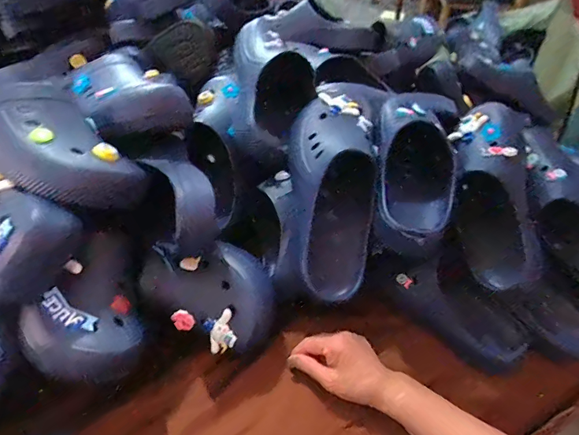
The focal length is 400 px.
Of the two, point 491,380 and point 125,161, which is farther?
point 491,380

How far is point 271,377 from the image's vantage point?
0.48 metres

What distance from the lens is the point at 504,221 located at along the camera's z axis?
48.4cm

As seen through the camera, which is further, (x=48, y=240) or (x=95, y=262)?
(x=95, y=262)

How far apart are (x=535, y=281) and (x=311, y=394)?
0.31 metres

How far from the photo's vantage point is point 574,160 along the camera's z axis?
0.56m

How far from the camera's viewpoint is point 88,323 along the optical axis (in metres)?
0.40

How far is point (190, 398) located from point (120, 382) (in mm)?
80

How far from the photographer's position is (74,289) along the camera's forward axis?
16.41 inches

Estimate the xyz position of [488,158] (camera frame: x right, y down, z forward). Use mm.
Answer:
(250, -73, 493)

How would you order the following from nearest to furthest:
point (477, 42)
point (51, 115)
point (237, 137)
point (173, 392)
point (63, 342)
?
point (63, 342)
point (51, 115)
point (173, 392)
point (237, 137)
point (477, 42)

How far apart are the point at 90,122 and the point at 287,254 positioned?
0.28m

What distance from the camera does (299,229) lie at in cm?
49.5

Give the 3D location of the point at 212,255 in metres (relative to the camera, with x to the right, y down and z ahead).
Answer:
(-0.096, 0.048, 0.500)

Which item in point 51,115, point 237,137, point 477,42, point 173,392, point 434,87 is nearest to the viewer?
point 51,115

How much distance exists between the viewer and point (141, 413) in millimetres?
450

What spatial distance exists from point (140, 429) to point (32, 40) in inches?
35.66

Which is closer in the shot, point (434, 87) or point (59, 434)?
point (59, 434)

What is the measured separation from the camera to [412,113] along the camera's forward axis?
0.55 meters

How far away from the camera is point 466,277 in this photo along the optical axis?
49.9 centimetres

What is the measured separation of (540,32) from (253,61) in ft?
3.54

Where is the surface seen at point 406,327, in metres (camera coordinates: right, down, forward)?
(0.158, 0.149, 0.529)

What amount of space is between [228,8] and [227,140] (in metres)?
0.57
